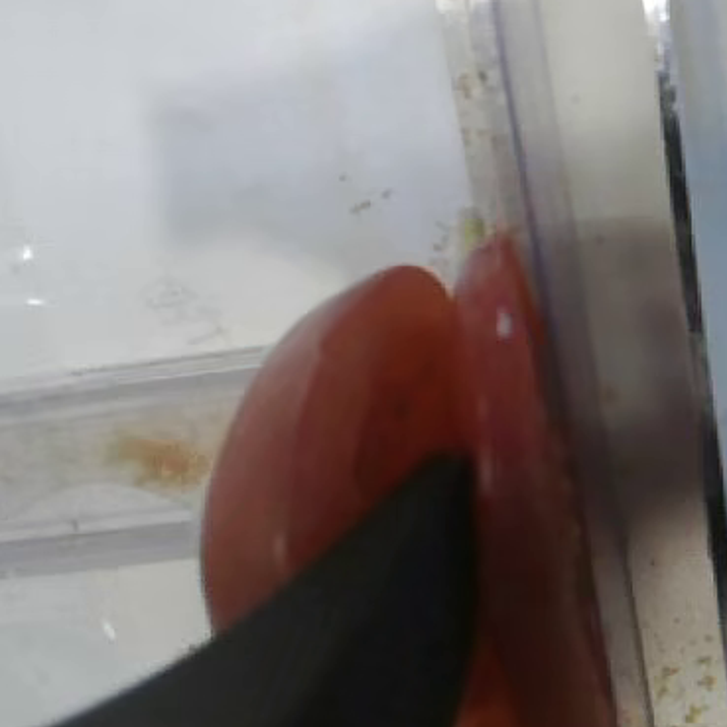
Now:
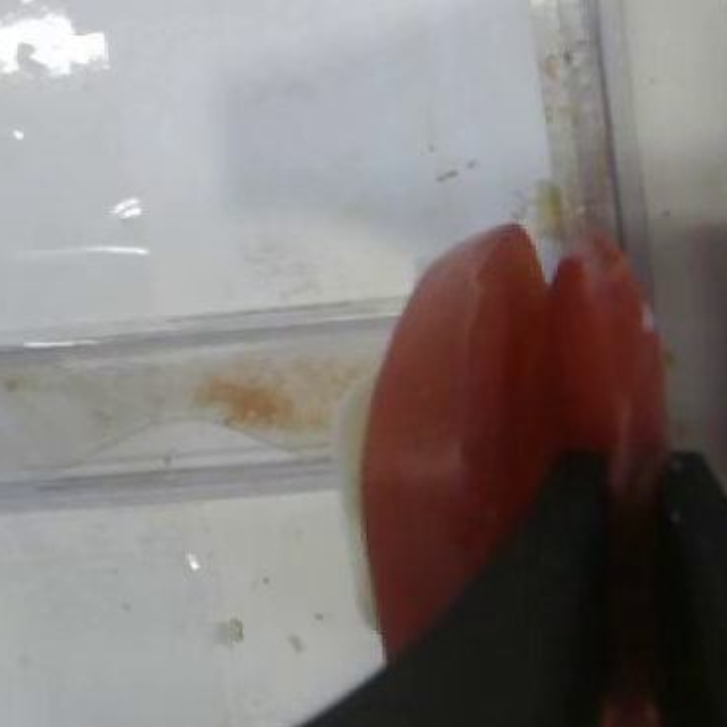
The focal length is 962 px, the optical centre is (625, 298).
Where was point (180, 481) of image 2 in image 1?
[91, 545]
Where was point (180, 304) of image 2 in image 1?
[79, 356]
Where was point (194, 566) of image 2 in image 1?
[109, 633]
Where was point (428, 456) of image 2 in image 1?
moved
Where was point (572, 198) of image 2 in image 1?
[496, 225]
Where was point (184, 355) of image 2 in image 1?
[87, 411]
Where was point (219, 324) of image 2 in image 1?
[123, 375]
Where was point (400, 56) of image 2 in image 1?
[302, 81]
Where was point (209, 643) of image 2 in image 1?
hidden
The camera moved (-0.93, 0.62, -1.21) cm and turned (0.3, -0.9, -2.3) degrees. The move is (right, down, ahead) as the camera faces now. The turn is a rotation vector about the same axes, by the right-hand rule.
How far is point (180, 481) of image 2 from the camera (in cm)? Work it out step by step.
Match in image 1: (91, 545)
Lens distortion: small
With the camera's turn undone = (91, 545) rotated by (-0.3, 0.9, 2.3) degrees = (100, 527)
Disparity in x = 100 - 180 = -80 px
Pixels from centre = 100 - 625 = -525 px
Depth = (focal length · move right - pixels from centre · move ahead) / disparity = (962 · (-0.93) - (-525) · (-1.21)) / (-80) = (-894.66 - 635.25) / (-80) = -1529.91 / (-80) = 19.1 cm
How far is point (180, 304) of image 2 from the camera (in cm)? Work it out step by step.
Match in image 1: (79, 356)
Lens distortion: small
With the camera's turn undone = (79, 356) rotated by (-0.3, 0.9, 2.3) degrees = (97, 339)
Disparity in x = 97 - 180 = -83 px
Pixels from centre = 97 - 625 = -528 px
Depth = (focal length · move right - pixels from centre · move ahead) / disparity = (962 · (-0.93) - (-528) · (-1.21)) / (-83) = (-894.66 - 638.88) / (-83) = -1533.54 / (-83) = 18.5 cm
